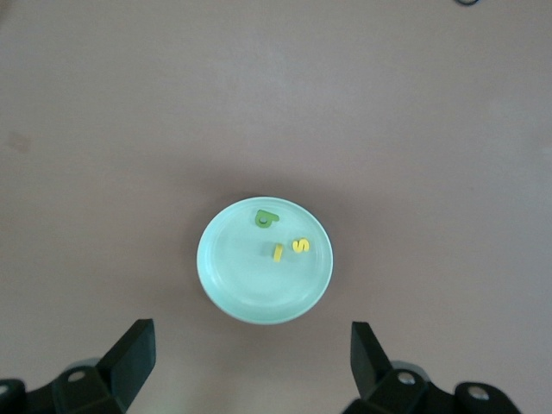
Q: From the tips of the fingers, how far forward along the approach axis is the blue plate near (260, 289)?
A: Approx. 0.340 m
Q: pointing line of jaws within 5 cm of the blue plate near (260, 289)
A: No
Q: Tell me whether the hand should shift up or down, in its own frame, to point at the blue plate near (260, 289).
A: Down
